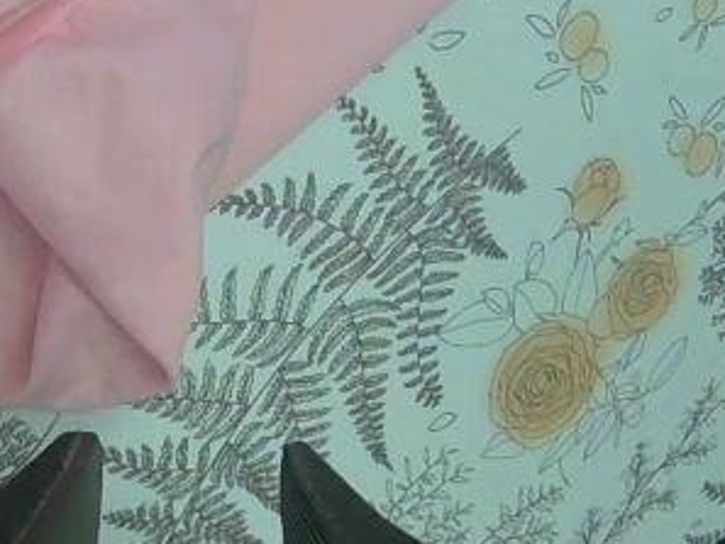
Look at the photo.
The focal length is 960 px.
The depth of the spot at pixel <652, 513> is 339mm.
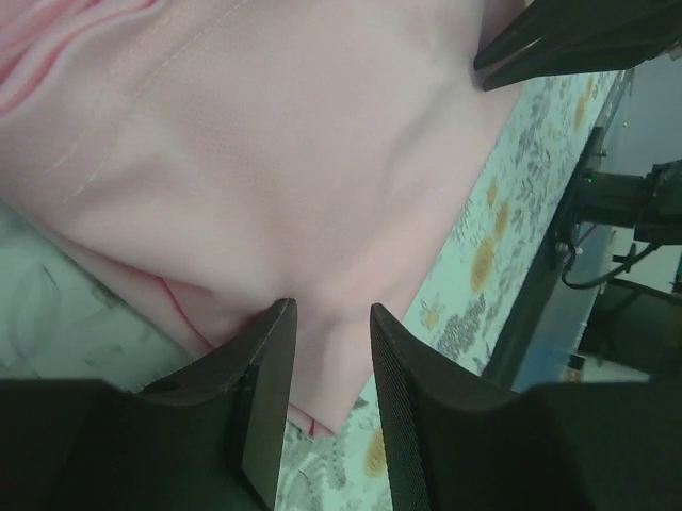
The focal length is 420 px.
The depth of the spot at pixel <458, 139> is 227mm.
